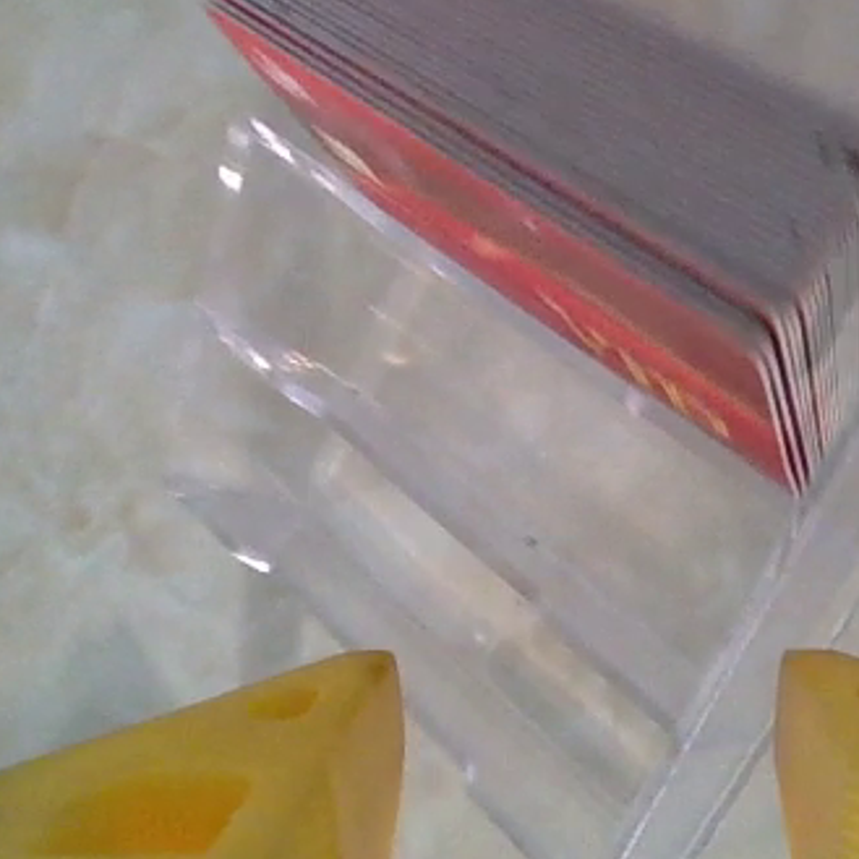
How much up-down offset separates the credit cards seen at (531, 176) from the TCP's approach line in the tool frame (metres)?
Jog 0.041 meters up.

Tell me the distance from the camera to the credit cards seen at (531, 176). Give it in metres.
The camera is 0.101 meters from the credit cards seen at (531, 176).

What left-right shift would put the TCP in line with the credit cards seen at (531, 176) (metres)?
Probably 0.006 meters left.

